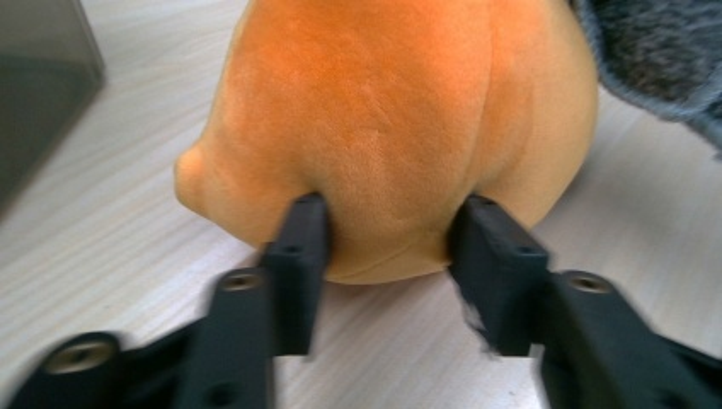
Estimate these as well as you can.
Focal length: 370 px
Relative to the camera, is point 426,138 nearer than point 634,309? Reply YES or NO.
NO
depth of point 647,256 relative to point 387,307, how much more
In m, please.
0.027 metres
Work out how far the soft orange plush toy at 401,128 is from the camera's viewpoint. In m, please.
0.085 metres
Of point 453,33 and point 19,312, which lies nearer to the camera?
point 453,33
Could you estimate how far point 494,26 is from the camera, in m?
0.097 metres
